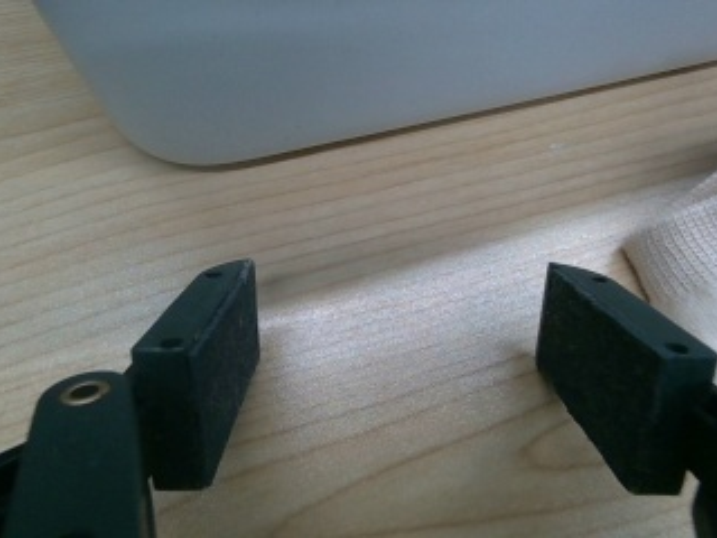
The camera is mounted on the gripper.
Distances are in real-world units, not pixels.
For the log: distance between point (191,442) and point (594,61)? 14.1 centimeters
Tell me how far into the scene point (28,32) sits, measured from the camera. 15.9 centimeters
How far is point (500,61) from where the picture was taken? 12.6 centimeters
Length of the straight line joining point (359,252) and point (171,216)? 4.9 centimeters
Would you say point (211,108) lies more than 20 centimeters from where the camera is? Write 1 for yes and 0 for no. 0
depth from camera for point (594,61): 13.7 centimeters
